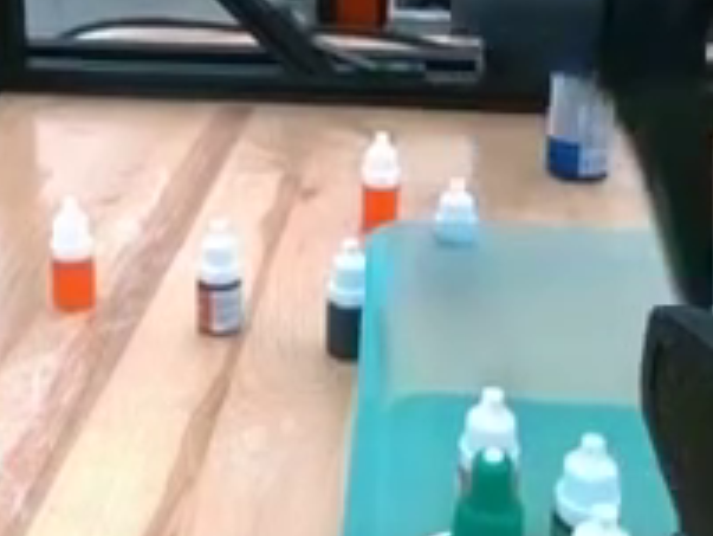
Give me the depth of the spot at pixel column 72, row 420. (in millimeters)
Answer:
About 420 mm.
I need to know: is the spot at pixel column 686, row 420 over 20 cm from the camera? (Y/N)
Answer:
N.
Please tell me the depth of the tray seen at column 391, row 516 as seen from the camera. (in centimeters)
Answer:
About 38.0 cm.
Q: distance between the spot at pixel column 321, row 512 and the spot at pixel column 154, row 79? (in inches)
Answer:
About 17.7 in.
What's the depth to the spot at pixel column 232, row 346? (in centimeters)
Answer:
About 47.3 cm.
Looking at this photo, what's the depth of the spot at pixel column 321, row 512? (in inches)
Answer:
About 15.0 in.
